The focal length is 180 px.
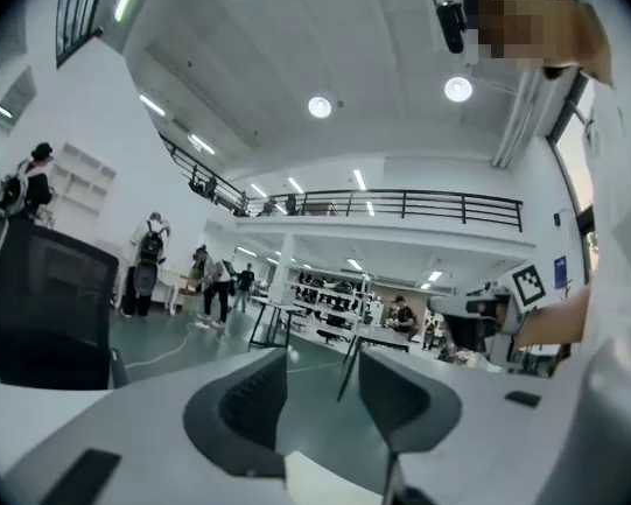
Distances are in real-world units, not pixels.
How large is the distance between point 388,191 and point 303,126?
3858 millimetres

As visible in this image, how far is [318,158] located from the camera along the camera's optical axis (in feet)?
17.315

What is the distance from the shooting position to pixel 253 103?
4.637 metres

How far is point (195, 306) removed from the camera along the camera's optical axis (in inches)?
146.29

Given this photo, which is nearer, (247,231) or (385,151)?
(385,151)

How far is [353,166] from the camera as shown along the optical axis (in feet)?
20.047

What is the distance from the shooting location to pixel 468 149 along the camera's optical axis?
3.267 metres

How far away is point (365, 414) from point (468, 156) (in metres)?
5.606

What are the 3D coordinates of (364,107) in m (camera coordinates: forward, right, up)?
(4.099, 1.356, 4.132)

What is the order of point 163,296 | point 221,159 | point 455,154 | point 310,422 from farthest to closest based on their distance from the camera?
point 221,159
point 455,154
point 163,296
point 310,422

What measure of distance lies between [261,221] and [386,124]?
185.55 inches

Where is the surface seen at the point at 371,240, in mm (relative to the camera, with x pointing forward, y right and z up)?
(3761, 1235, 263)

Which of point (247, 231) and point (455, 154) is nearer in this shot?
point (455, 154)

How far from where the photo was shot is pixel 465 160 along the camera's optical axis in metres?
3.359

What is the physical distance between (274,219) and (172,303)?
10.790ft

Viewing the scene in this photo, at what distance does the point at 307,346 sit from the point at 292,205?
4.080 metres

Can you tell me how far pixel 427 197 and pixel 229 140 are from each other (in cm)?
771.1

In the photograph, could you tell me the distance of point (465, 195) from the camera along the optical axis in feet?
9.935

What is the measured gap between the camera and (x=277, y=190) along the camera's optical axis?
8897 mm

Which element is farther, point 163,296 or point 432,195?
point 432,195

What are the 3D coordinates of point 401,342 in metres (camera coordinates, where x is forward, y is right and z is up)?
(1.669, 0.946, -0.985)

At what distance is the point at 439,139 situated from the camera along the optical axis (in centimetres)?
363.6

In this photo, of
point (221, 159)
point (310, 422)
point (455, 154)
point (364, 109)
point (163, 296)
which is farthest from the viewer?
point (221, 159)
